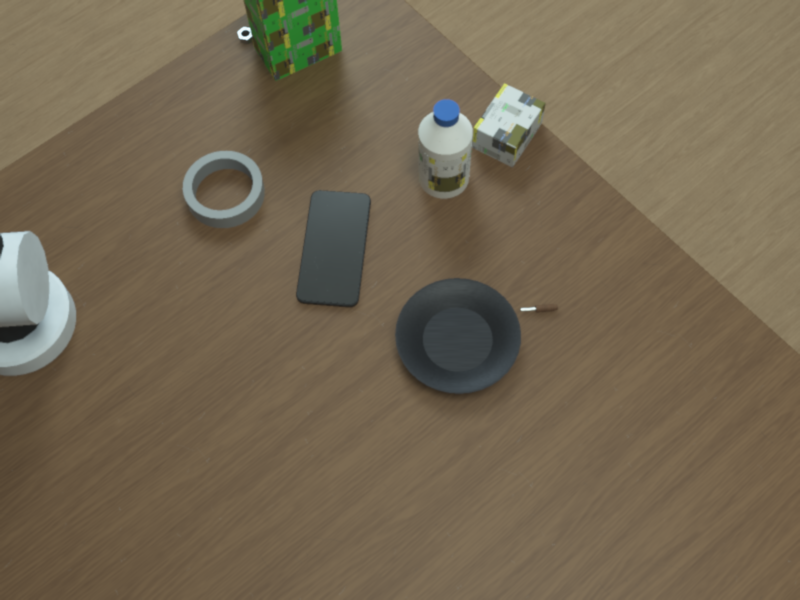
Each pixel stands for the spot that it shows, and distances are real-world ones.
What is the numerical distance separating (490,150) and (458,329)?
24.8cm

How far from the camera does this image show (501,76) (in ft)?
7.979

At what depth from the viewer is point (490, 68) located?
244.3cm

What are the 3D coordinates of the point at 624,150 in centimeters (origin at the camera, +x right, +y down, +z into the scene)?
(51.8, -34.5, 233.4)

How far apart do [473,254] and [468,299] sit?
2.63 inches

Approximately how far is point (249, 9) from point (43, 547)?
2.278 feet

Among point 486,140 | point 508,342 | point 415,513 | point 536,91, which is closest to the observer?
point 415,513

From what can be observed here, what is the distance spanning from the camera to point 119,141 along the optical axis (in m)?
1.317

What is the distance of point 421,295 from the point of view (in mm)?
1195

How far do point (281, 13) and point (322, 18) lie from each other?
67 millimetres

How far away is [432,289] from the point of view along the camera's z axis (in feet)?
3.930

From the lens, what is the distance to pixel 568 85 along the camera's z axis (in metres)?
2.417

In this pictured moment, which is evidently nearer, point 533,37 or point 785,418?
point 785,418

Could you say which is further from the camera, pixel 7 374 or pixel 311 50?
pixel 311 50

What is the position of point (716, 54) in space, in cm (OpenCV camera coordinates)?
(76.6, -59.4, 244.9)

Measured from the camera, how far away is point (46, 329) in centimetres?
116.4

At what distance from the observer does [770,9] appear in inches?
98.66
